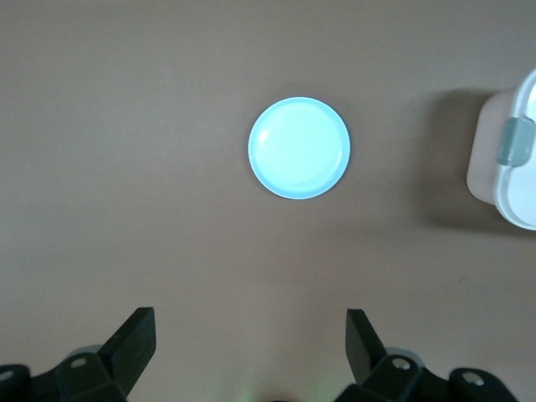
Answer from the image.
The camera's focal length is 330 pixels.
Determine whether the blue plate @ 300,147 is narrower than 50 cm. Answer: Yes.
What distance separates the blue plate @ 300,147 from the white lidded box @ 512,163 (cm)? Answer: approx 32.7 cm
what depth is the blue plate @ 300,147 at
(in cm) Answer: Estimated at 60.8 cm.
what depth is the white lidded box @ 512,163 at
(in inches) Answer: I'd estimate 17.5 in.
